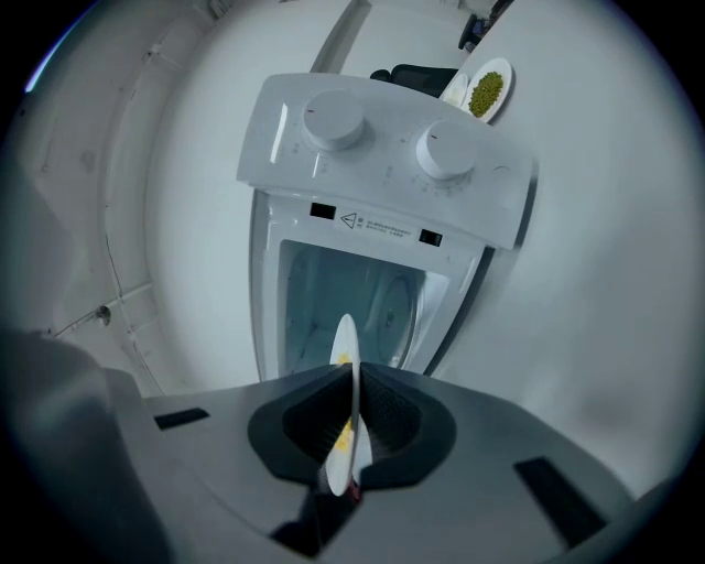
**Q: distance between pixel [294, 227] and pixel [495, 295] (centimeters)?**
23.9 cm

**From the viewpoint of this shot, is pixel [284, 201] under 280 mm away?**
yes

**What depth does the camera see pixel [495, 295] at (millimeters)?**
162 mm

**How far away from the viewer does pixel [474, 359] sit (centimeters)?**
16.9 cm

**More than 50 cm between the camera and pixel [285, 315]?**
no

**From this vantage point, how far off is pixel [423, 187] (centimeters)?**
12.4 cm

